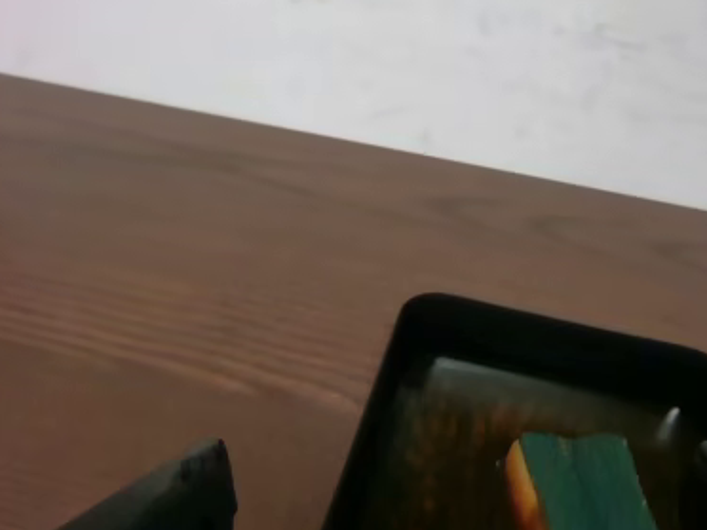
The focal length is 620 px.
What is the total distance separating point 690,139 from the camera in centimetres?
52.7

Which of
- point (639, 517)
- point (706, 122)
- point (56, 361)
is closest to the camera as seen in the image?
point (639, 517)

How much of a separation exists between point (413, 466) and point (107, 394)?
6.04 inches

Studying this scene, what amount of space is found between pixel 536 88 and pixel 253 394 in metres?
0.375

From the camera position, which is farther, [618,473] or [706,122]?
[706,122]

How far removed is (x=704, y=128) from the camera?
517 millimetres

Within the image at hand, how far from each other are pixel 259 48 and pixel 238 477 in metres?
0.422

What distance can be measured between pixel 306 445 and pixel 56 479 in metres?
0.104

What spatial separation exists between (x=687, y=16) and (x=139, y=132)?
0.487 meters

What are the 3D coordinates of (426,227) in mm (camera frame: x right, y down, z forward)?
(59, -30, 489)

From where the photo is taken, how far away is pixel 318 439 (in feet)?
1.006

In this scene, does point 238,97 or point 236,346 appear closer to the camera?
point 236,346

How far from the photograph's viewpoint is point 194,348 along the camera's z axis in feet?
1.166

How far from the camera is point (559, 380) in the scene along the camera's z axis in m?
0.341

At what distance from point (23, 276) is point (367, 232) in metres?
0.218

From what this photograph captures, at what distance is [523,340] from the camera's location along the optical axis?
33.5cm

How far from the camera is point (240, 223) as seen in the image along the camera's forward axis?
46.9 centimetres

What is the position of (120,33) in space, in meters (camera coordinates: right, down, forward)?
(-0.213, -0.217, 0.614)

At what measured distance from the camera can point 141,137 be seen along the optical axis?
580 mm

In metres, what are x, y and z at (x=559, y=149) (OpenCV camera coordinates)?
(0.196, -0.110, 0.563)

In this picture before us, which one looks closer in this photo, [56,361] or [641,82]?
[56,361]

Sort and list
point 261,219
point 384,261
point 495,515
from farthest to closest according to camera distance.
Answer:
point 261,219 > point 384,261 > point 495,515

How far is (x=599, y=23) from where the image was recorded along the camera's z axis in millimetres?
496
